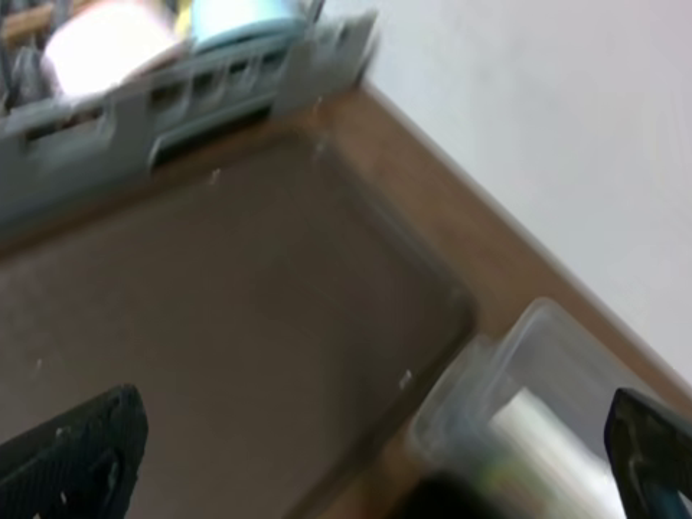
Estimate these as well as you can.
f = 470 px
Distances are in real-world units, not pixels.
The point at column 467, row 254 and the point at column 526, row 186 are 11.9 cm apart.
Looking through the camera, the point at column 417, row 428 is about 38.9 cm away.
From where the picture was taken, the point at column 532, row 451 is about 39.6 cm away.
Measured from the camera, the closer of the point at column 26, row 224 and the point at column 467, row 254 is the point at column 26, row 224.
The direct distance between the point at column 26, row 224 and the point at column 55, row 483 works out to 35.2 cm.
